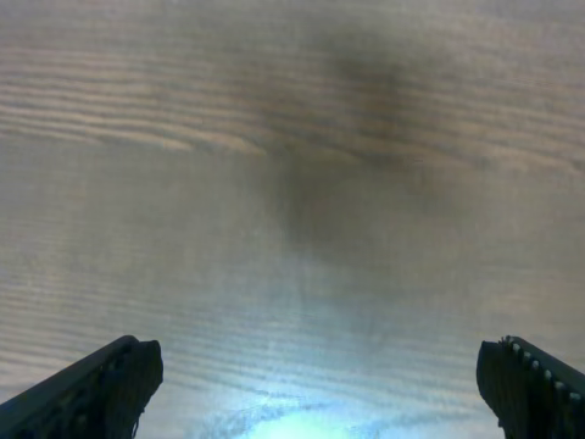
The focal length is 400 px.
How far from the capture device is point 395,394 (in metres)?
0.28

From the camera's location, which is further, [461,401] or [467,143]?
[467,143]

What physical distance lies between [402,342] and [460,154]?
15.2 cm

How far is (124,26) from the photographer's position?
13.88 inches

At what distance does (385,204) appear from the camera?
0.30 meters

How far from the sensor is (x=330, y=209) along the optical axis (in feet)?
1.00

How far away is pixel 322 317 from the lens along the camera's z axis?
0.959ft

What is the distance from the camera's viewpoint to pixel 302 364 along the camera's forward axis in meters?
0.29

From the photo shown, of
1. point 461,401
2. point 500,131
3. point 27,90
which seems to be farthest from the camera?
point 27,90

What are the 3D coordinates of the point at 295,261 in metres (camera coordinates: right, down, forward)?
(0.003, 0.032, 0.302)

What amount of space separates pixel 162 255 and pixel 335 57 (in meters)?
0.21

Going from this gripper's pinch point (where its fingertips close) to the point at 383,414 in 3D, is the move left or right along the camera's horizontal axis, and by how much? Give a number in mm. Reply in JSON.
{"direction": "right", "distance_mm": 59}

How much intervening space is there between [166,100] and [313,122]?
124 mm

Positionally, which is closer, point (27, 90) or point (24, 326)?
point (24, 326)

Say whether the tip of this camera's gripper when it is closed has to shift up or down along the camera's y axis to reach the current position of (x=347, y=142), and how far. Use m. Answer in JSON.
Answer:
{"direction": "up", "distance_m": 0.096}

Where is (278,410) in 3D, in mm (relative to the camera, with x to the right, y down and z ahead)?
(-10, 137, 284)

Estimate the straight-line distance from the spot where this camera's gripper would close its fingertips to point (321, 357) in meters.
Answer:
0.20

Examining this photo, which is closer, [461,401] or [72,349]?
[461,401]

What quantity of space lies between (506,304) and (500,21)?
0.773ft

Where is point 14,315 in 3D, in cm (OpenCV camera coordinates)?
(-21.1, 7.3, 31.6)

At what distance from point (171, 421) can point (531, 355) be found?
27.8cm

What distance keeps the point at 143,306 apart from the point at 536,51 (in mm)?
377

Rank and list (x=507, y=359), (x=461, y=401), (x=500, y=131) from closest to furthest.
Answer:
(x=507, y=359) → (x=461, y=401) → (x=500, y=131)

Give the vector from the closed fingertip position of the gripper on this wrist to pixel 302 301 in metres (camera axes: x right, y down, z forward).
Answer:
(0.002, 0.028, 0.201)

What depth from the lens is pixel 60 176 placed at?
33.2 centimetres

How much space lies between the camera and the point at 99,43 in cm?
35.2

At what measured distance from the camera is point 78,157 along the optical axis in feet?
1.09
